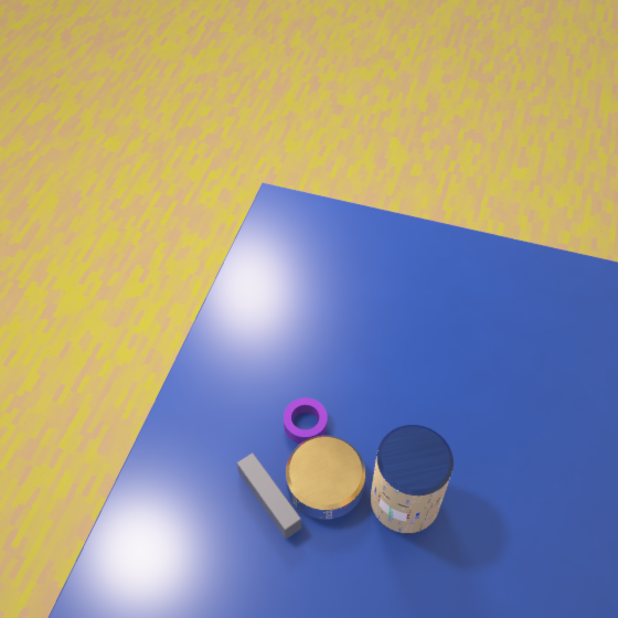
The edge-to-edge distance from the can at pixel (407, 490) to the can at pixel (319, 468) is 0.9 centimetres.
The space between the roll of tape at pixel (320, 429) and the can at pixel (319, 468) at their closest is 0.7 centimetres.
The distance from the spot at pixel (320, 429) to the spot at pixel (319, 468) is 5.6 centimetres.
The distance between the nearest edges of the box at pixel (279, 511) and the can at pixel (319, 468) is 0.8 centimetres.
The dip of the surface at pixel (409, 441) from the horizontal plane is 0°.
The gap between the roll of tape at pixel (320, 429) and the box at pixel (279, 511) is 4.9 centimetres.
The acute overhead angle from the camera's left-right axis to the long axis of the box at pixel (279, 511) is 54°.
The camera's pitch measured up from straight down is 36°.
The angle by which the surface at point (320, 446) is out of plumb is 90°.
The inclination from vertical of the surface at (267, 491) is 89°.
